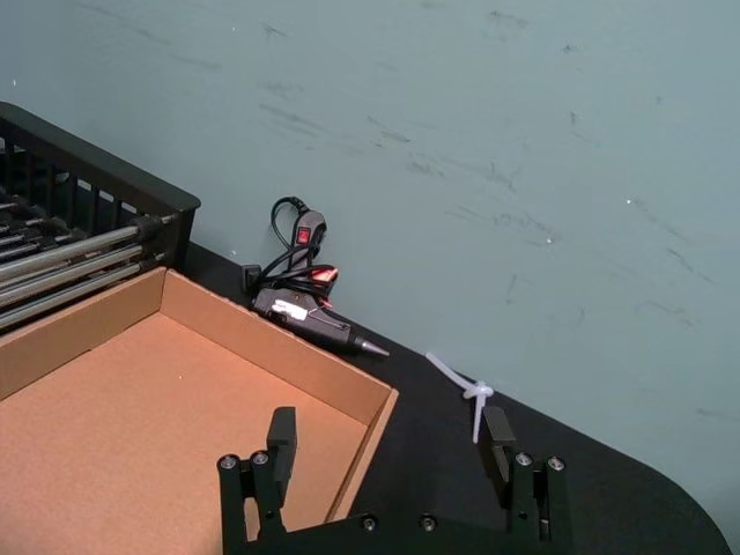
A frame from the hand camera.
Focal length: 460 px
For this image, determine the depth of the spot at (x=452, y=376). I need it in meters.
I'd estimate 0.418 m.
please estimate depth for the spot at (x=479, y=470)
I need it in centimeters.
33.7 cm or so.
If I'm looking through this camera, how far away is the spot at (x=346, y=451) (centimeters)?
30.8 cm or so.
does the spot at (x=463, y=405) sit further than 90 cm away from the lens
no
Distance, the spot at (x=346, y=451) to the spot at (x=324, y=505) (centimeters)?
Looks like 4.6 cm.
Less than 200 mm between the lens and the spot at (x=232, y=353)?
no
